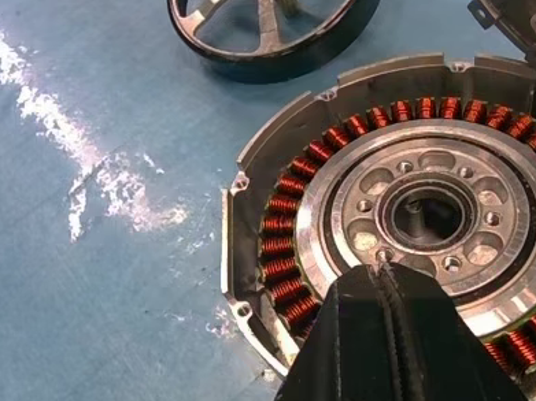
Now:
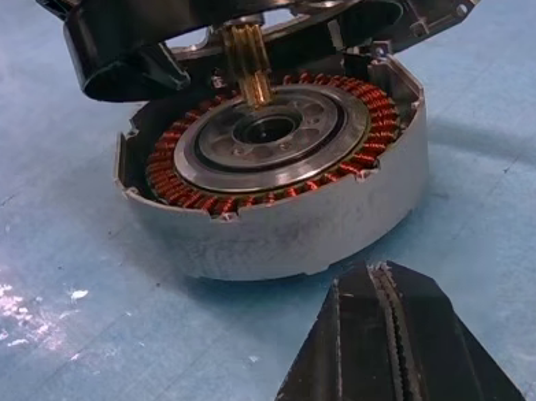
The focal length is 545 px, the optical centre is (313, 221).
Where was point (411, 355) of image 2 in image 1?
on the gripper
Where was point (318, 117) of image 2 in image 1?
[499, 212]
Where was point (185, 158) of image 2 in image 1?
[311, 242]
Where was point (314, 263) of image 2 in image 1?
out of view
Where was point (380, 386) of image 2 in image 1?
on the gripper
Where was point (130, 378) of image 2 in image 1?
out of view
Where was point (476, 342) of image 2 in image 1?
on the gripper
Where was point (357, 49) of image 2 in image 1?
out of view
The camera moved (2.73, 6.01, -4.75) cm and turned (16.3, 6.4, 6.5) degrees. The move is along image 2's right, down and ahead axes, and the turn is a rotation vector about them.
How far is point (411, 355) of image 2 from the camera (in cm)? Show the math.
Same point in image 1: it moves with the camera, so can't triangulate
Estimated depth ≈ 7.1 cm
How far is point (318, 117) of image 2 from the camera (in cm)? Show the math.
Same point in image 1: (499, 212)
Lens distortion: small
With the camera's turn undone = (499, 212) rotated by (-16.3, -6.4, -6.5) degrees = (444, 350)
Parallax in y = 350 − 117 = 233 px
Pixels from centre = 350 − 221 = 129 px
Depth = (focal length × move down − pixels from centre × move ahead) / parallax = (545 × 6.01 − 129 × (-4.75)) / 233 = (3275.45 − (-612.75)) / 233 = 3888.2 / 233 = 16.7 cm
